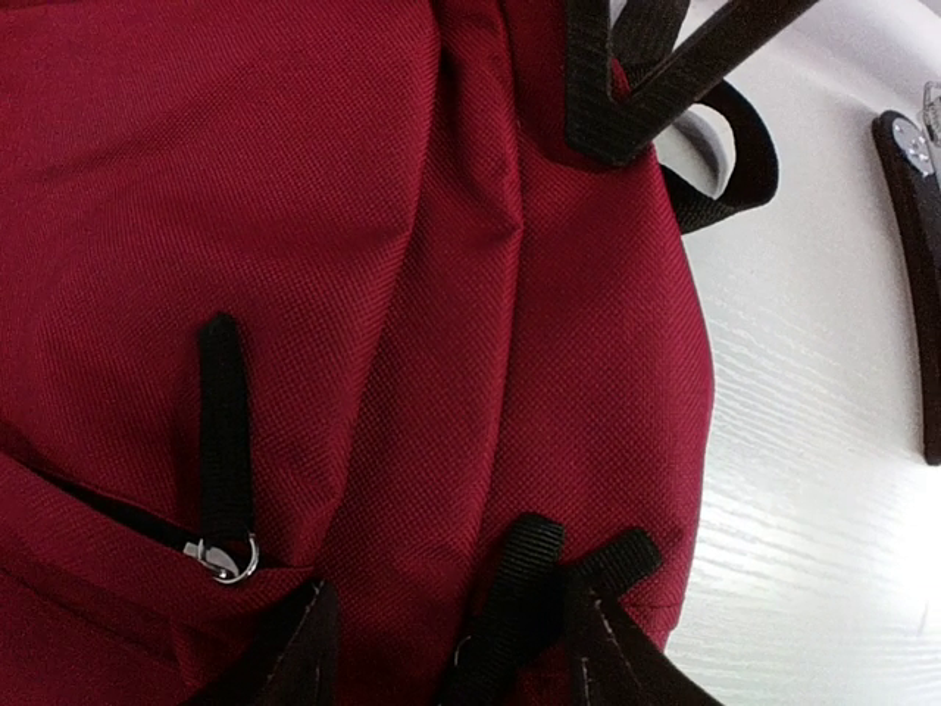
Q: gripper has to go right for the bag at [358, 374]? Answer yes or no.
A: No
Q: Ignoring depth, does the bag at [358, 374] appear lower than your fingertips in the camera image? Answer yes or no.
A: No
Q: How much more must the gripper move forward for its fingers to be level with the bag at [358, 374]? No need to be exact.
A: Roughly 0.02 m
